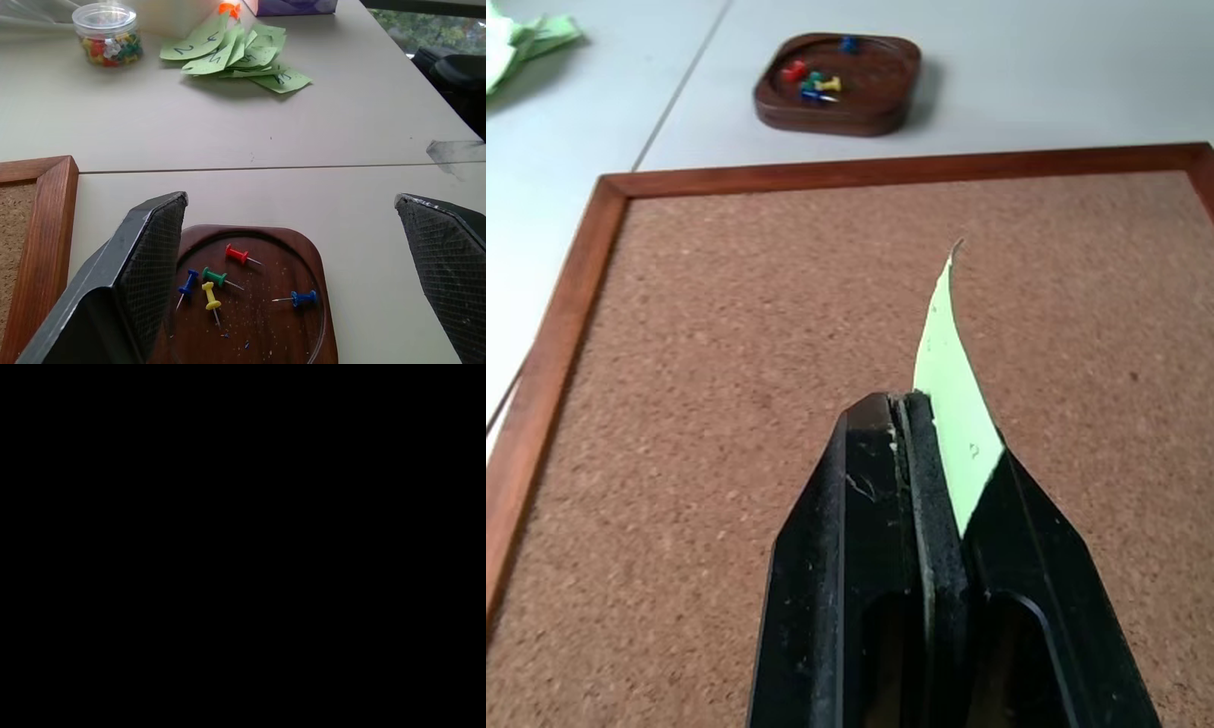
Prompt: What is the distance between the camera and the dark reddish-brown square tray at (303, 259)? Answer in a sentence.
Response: The camera is separated from the dark reddish-brown square tray at (303, 259) by 18.4 cm.

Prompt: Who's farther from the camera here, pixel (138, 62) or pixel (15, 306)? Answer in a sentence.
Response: In terms of distance to the camera, between pixel (138, 62) and pixel (15, 306) the larger belongs to pixel (138, 62).

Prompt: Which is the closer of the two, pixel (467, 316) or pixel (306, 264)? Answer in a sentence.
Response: Of pixel (467, 316) and pixel (306, 264), nearest the camera position is pixel (467, 316).

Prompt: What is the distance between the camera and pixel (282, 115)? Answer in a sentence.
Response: Looking through the camera, pixel (282, 115) is about 29.2 cm away.

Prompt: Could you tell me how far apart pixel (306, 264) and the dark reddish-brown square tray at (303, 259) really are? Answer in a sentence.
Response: The distance separating pixel (306, 264) and the dark reddish-brown square tray at (303, 259) is roughly 0.3 cm.

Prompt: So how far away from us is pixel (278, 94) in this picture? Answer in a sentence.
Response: From where the picture was taken, pixel (278, 94) is about 31.6 cm away.

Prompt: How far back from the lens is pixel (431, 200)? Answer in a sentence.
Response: The scene depth at pixel (431, 200) is 8.6 cm.

